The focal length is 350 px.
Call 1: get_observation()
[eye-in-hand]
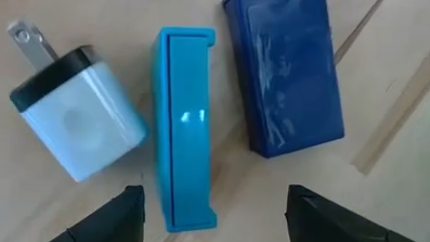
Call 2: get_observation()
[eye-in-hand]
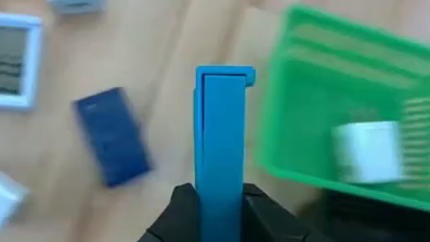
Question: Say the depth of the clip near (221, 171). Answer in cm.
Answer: 9.5 cm.

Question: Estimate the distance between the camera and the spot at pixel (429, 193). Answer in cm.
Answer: 26.1 cm.

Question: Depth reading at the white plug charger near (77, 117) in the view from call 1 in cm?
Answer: 10.0 cm.

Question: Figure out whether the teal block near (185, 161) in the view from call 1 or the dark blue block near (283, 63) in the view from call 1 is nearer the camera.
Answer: The teal block.

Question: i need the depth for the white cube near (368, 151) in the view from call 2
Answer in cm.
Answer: 25.8 cm.

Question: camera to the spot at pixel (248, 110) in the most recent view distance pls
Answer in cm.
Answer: 27.3 cm.

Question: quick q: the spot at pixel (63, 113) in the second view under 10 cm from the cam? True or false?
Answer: False.

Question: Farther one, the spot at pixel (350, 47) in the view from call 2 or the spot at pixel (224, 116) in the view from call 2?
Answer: The spot at pixel (350, 47) in the view from call 2.

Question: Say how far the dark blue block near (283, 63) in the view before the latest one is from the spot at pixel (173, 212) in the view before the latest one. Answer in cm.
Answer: 6.4 cm.

